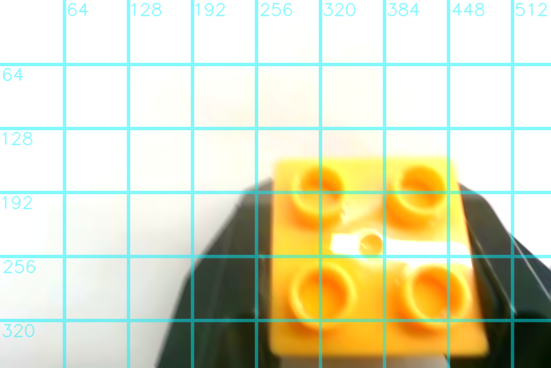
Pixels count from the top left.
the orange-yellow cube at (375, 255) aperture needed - 3.4 centimeters
